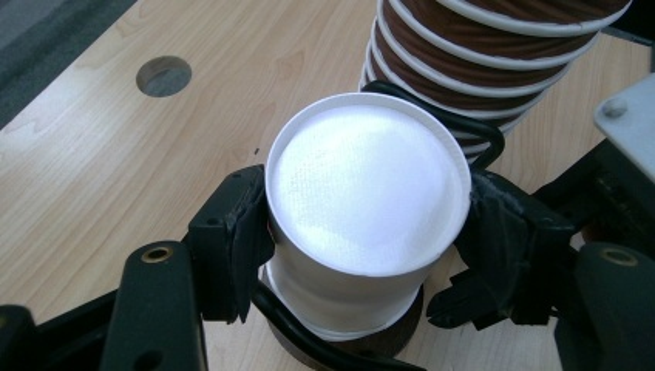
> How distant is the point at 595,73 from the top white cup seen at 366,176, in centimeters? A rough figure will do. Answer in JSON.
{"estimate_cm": 36}
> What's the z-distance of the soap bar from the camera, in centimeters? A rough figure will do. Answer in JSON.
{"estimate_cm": null}
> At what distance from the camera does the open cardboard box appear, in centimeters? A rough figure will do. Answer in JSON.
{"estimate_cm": null}
